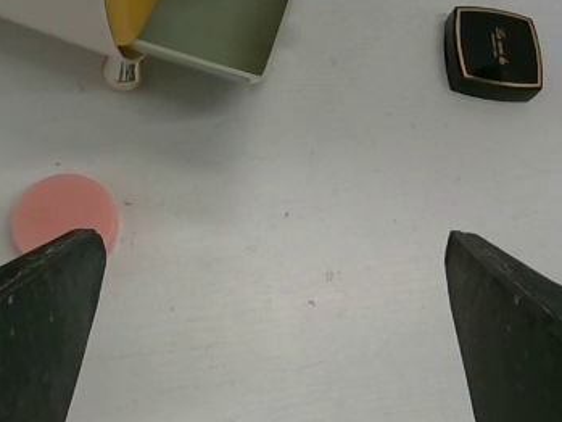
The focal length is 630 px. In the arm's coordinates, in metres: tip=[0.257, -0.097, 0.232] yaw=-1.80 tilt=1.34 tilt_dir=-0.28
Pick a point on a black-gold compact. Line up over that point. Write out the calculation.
Black-gold compact: pixel (493, 55)
Going straight down, the gripper lands at: (196, 376)
Offset right in the picture ~ 0.189 m
Offset up in the picture ~ 0.218 m
Picture right, in the arm's axes = (cos(yaw), sin(yaw)) = (cos(-1.80), sin(-1.80)) = (-0.227, -0.974)
Picture up, in the arm's axes = (-sin(yaw), cos(yaw)) = (0.974, -0.227)
Move = offset right * picture right + offset up * picture up = 0.189 * (-0.227, -0.974) + 0.218 * (0.974, -0.227) = (0.169, -0.234) m
Goal = tip + move = (0.257, -0.097) + (0.169, -0.234) = (0.426, -0.331) m
Distance to move = sqrt(0.169**2 + (-0.234)**2) = 0.289 m
Lined up to begin with (within 0.02 m)? 0.289 >= 0.02, so no
